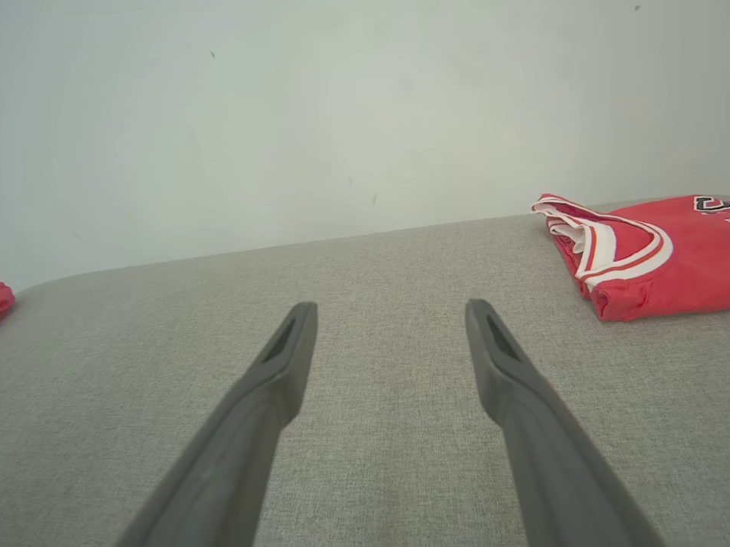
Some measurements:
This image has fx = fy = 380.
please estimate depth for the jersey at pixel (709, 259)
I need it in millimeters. 230
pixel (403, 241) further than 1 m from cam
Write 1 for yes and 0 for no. 0
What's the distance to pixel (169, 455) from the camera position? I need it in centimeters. 22.5
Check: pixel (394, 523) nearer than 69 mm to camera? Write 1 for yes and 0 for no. 0
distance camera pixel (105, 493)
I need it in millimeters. 214
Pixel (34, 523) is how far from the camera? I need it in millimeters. 210
